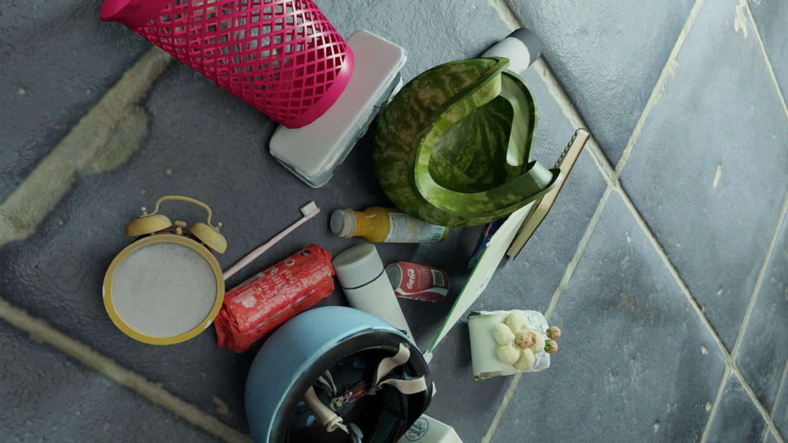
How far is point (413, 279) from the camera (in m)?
0.829
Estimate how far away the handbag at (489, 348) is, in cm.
95.5
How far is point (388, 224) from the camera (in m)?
0.795
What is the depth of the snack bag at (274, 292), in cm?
70.4
